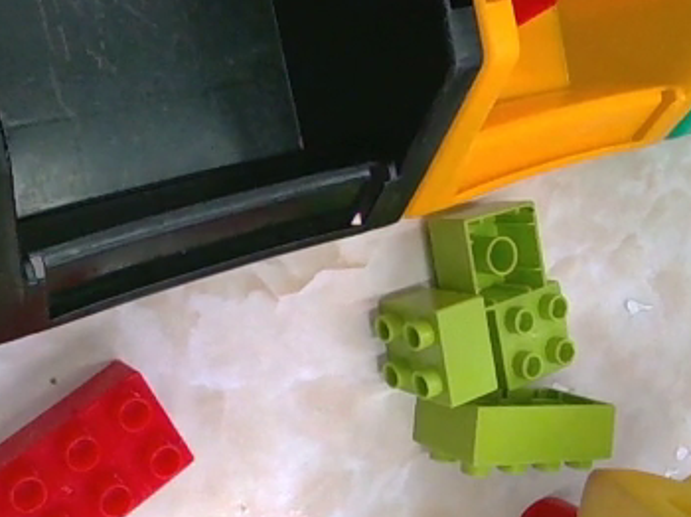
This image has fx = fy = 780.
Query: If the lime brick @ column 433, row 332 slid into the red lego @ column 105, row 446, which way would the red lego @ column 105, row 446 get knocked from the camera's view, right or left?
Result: Left.
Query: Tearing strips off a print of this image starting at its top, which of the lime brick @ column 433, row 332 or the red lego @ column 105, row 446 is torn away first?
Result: The lime brick.
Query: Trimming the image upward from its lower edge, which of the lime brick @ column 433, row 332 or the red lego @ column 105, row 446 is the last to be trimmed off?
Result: The lime brick.
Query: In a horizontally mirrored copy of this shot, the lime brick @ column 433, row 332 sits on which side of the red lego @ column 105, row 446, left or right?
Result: Left.
